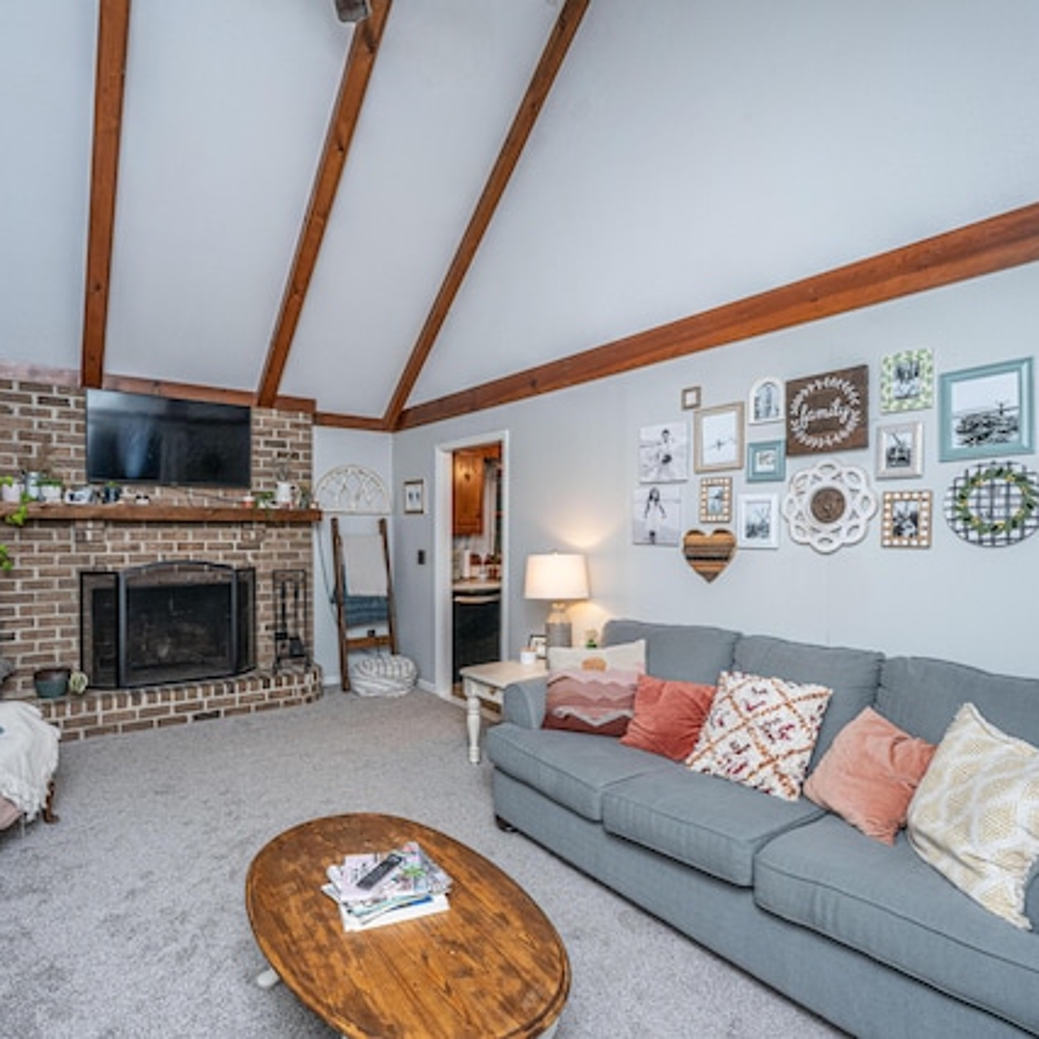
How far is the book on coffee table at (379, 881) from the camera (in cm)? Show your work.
Edges: (330, 899), (446, 873)
Physical span ~ 31.6 cm
Apparent span = sqrt((446 - 330)**2 + (899 - 873)**2) = 119 px
Focal length ~ 680 px
Distance from the camera = focal length * physical span / apparent span = 680 * 31.6 / 119 = 180.6 cm
